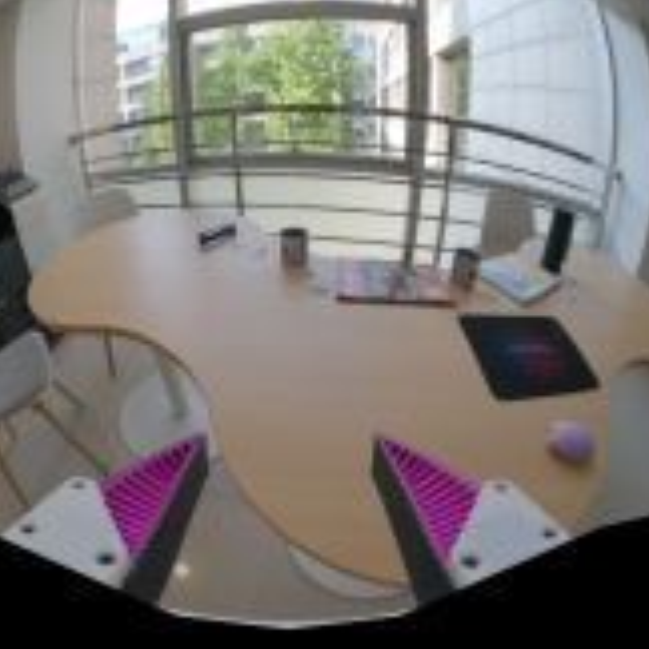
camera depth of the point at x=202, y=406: 1.4 m
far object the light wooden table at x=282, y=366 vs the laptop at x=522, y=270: The laptop
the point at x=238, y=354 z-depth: 0.6 m
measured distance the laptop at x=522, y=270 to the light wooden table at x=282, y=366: 0.8 m
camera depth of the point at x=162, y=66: 1.8 m
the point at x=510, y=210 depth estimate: 1.5 m
